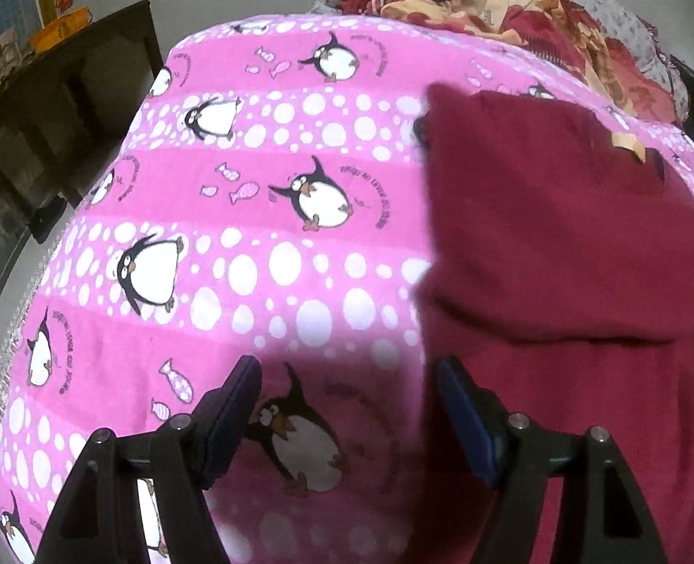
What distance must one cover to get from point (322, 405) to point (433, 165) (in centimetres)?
15.9

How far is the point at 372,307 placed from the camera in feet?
0.49

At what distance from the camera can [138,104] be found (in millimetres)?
1205

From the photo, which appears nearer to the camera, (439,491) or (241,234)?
(439,491)

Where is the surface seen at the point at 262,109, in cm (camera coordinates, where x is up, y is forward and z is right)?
(13.8, 20.6, -6.8)

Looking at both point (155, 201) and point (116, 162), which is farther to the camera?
point (116, 162)

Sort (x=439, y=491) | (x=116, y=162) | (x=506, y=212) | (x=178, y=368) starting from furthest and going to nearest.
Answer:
(x=116, y=162)
(x=506, y=212)
(x=178, y=368)
(x=439, y=491)

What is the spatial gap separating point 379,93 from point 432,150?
0.07 meters

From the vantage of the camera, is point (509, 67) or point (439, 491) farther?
point (509, 67)

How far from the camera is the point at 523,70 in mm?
201

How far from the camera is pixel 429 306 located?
0.15 metres

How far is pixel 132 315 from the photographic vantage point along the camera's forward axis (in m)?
0.14

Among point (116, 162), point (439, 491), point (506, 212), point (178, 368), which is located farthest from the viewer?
point (116, 162)

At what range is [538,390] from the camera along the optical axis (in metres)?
0.12

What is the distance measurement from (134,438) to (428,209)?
18.8cm

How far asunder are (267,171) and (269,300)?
9.2 cm

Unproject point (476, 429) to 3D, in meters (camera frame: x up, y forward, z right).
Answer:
(-0.044, 0.076, 0.038)

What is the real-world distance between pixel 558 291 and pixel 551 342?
0.094 ft

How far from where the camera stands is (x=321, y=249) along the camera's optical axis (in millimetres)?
165

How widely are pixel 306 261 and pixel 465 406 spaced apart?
108 millimetres

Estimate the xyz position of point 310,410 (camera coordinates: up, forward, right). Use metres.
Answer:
(-0.058, 0.126, -0.016)

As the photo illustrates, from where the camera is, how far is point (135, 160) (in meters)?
0.19

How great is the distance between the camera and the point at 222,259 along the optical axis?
159 mm
